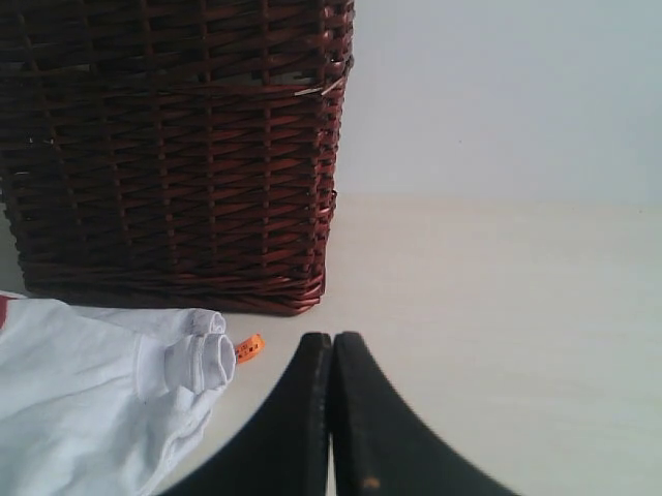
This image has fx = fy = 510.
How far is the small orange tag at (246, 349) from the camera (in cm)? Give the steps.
True size ~ 2.4 cm
Edges: (236, 356), (263, 340)
Apparent size = sqrt((263 - 236)**2 + (356 - 340)**2) = 31 px
Distance = focal length * true size / apparent size = 510 * 2.4 / 31 = 39.5 cm
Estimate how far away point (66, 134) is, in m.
0.380
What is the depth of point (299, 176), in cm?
39.2
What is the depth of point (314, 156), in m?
0.384
